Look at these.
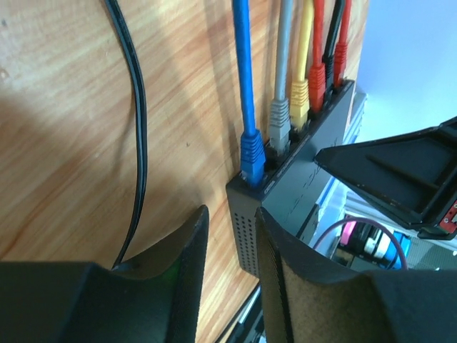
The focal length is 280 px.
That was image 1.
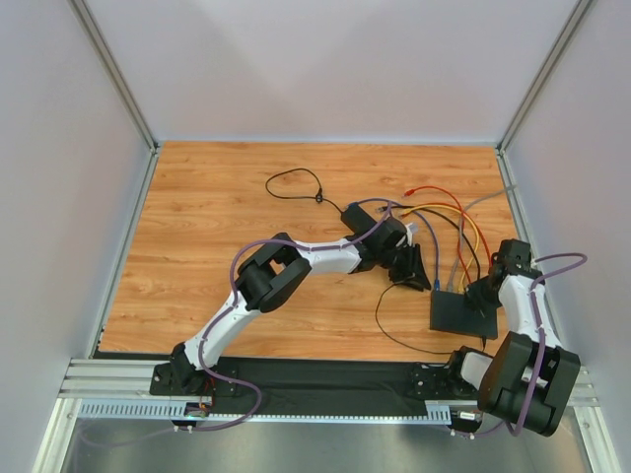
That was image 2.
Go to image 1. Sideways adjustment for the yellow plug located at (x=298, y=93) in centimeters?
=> right 4.3
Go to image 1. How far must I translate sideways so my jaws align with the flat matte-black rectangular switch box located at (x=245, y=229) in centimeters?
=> right 0.9
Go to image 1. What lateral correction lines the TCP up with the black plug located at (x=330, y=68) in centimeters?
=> right 7.1
